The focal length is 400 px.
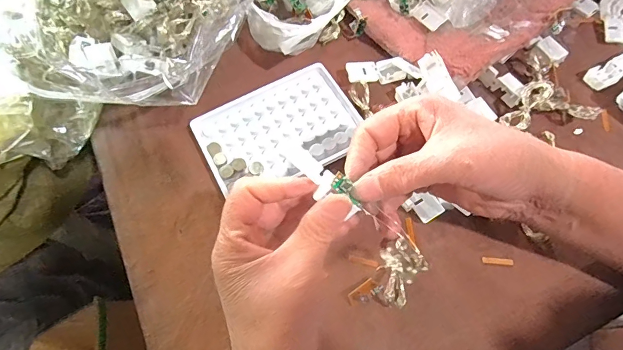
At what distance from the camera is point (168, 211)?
1.069 ft

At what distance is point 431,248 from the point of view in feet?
0.99

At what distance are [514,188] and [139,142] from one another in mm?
299

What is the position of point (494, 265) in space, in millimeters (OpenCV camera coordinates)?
(135, 67, 296)

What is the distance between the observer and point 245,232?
0.716ft

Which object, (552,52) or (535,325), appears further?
(552,52)

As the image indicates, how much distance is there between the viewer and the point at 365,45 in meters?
0.39

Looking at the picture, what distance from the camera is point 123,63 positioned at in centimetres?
33.9

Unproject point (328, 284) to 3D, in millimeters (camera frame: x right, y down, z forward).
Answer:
(13, 80, 294)

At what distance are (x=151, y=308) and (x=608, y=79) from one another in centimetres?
42.8

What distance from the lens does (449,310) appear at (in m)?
0.28

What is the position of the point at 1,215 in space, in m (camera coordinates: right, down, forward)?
(-0.289, 0.038, 0.375)

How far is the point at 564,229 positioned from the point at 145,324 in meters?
0.29

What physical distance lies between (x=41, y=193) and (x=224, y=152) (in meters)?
0.22

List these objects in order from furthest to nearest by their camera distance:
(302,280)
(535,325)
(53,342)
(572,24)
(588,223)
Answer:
(53,342) → (572,24) → (535,325) → (588,223) → (302,280)

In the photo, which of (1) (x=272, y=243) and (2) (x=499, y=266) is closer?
(1) (x=272, y=243)

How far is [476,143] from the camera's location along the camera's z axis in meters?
0.21

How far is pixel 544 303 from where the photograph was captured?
0.28m

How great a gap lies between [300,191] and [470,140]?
0.312 ft

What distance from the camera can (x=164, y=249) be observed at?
313mm

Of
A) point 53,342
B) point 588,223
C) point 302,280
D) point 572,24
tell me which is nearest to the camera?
point 302,280

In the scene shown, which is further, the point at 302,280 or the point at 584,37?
the point at 584,37

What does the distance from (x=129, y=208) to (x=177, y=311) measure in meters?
0.10
